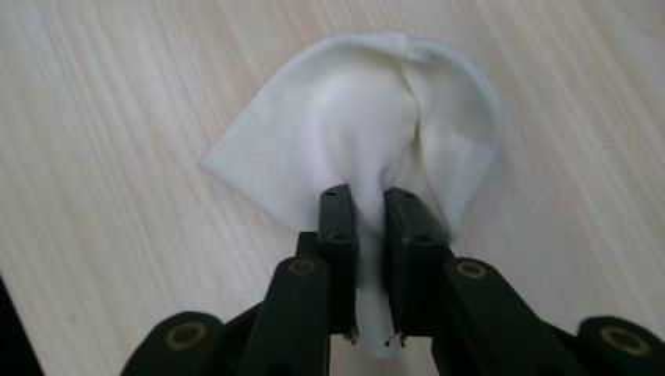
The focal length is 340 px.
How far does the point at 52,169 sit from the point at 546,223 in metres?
0.170

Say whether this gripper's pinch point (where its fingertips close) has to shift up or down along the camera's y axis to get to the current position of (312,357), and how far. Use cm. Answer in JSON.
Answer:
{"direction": "down", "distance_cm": 1.7}

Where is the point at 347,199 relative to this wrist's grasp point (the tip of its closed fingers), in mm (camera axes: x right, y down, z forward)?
(-5, -3, -24)

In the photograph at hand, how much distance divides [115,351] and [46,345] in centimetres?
2.4

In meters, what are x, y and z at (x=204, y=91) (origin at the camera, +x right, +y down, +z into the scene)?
(-0.043, -0.033, 0.116)

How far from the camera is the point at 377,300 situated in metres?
0.090

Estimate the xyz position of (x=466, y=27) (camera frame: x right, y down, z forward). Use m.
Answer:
(0.046, -0.055, 0.116)

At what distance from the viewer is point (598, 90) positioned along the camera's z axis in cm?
11.5

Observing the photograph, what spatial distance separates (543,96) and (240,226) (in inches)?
4.41

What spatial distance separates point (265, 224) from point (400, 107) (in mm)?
54

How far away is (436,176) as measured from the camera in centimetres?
9.4

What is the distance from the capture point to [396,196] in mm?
90

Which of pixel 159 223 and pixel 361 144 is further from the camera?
pixel 159 223

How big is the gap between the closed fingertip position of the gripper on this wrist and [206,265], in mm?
55

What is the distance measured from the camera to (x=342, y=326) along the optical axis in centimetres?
7.6

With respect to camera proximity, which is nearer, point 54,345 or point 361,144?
point 361,144

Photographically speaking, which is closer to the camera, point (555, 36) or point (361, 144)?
point (361, 144)

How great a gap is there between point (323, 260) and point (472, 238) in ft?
0.213

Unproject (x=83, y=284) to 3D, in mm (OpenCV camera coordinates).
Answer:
(-85, 33, 116)

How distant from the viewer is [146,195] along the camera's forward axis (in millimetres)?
116

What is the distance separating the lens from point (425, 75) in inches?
3.57

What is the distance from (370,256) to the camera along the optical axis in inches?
3.59

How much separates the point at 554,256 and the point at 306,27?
11.5 centimetres

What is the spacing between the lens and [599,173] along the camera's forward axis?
0.115m

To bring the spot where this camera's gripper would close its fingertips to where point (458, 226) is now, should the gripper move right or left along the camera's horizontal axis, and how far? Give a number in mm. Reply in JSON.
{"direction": "right", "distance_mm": 29}
